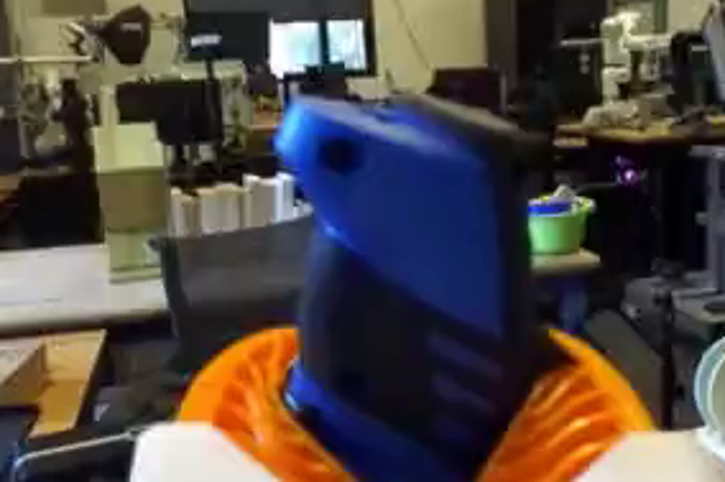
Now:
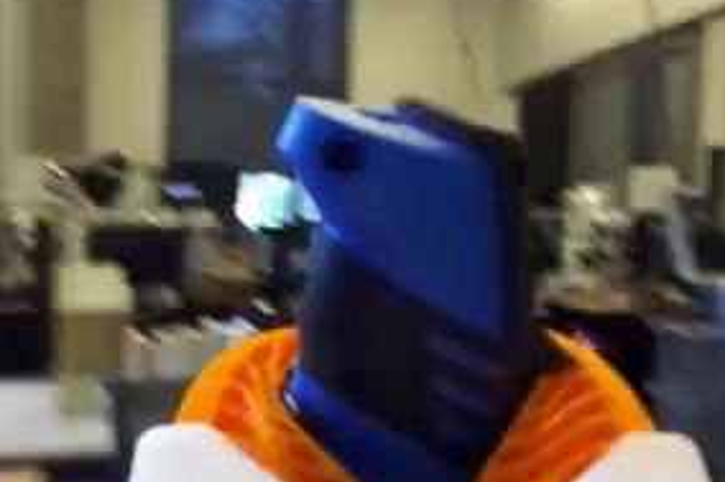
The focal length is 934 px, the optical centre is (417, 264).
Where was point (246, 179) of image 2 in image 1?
[272, 27]
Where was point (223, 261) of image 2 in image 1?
[254, 112]
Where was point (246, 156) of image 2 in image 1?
[267, 3]
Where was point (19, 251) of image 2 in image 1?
[50, 114]
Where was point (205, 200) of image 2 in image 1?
[231, 48]
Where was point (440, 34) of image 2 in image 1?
out of view
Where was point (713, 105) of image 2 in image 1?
out of view
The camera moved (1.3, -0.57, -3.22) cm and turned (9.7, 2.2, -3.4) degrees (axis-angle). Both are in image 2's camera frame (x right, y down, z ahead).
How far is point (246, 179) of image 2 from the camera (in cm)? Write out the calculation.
Same point in image 1: (272, 27)
Lens distortion: small
Corrected for the turn = (272, 27) rotated by (-9.7, -2.2, 3.4) degrees = (249, 180)
Disparity in x = 249 - 246 = 3 px, too small to triangulate
Depth by eye ≈ 563.0 cm
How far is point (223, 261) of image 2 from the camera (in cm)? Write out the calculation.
Same point in image 1: (254, 112)
Lens distortion: small
Corrected for the turn = (254, 112) rotated by (-9.7, -2.2, 3.4) degrees = (224, 260)
Disparity in x = 224 - 223 = 1 px, too small to triangulate
Depth by eye ≈ 517.0 cm
